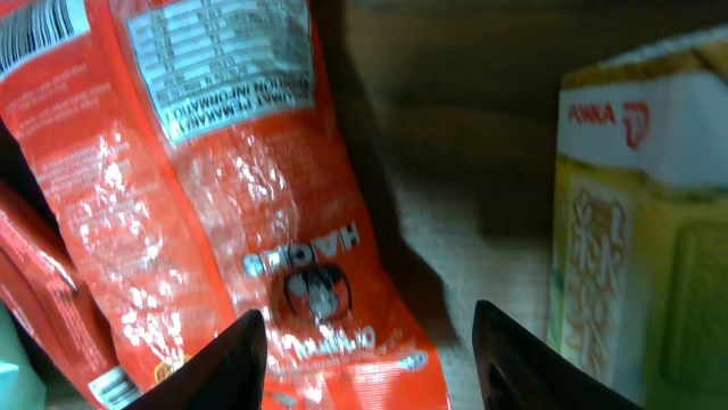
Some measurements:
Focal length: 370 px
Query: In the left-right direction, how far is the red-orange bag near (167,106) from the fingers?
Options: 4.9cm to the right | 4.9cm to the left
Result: 4.9cm to the left
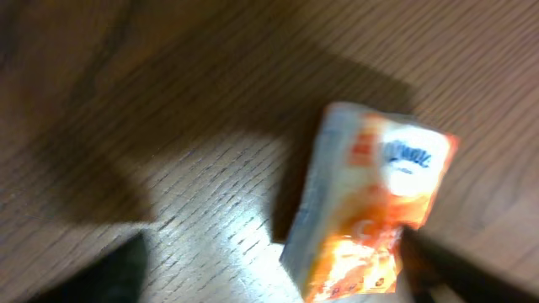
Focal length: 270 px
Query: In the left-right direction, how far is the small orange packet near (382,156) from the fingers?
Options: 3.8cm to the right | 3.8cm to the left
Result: 3.8cm to the right
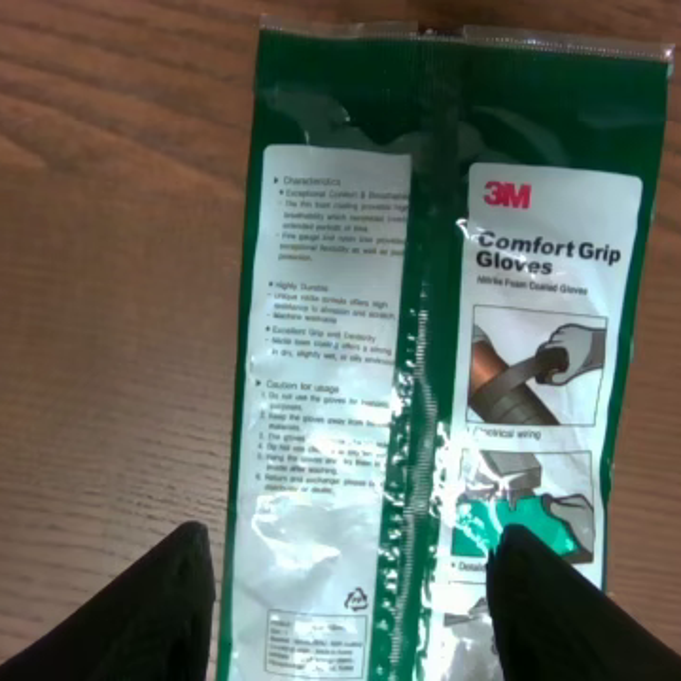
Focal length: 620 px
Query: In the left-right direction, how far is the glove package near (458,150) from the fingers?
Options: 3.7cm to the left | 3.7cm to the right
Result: 3.7cm to the right
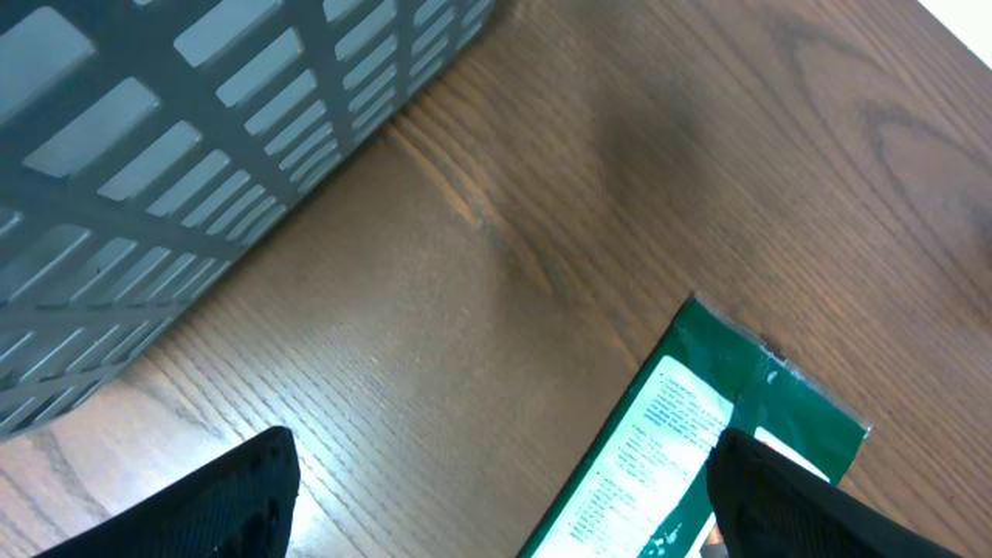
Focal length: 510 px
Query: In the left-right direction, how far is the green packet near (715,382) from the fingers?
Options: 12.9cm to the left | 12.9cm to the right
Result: 12.9cm to the right
